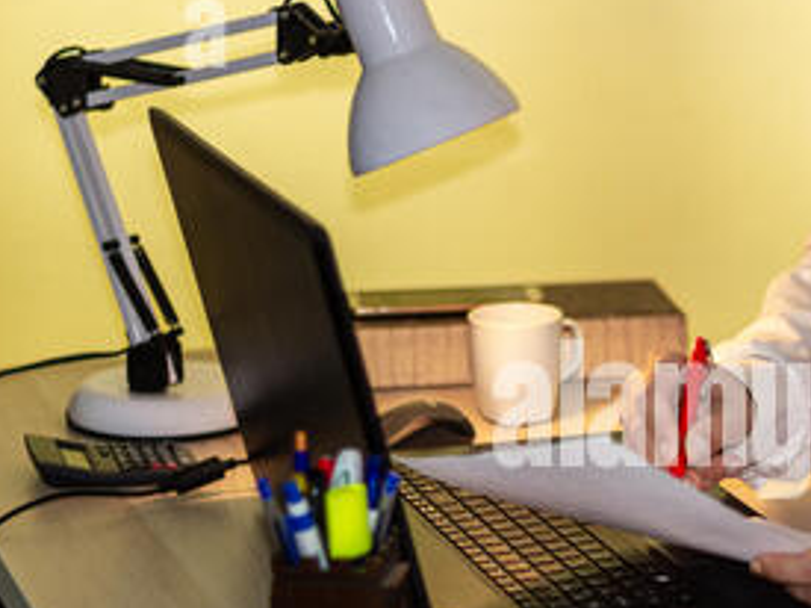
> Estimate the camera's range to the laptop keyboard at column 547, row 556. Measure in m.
1.484
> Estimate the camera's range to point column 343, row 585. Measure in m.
1.247
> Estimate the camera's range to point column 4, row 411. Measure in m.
1.851
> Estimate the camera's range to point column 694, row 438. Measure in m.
1.688
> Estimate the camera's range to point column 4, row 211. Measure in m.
2.220
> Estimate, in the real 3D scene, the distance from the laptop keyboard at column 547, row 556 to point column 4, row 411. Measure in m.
0.576
